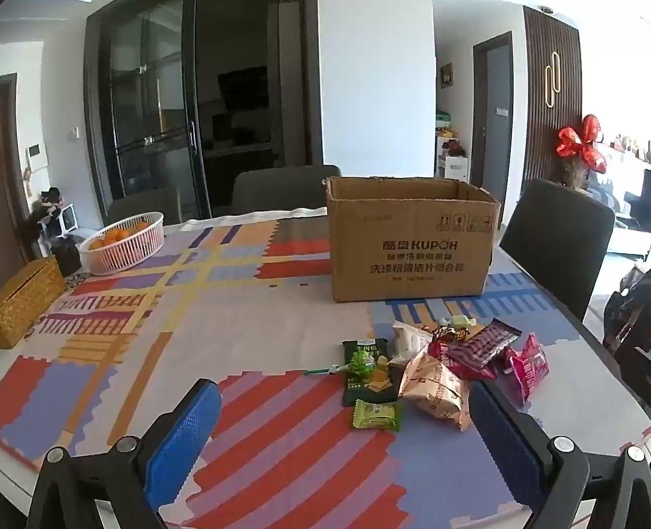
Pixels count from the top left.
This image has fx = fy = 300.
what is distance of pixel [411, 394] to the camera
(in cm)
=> Around 23 cm.
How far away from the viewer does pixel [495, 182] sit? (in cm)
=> Around 308 cm.
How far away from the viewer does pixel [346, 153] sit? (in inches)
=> Around 60 in.
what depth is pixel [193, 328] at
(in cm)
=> Around 40 cm.
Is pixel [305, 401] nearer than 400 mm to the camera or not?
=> Yes.
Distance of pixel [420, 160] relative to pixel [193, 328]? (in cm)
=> Around 149 cm.
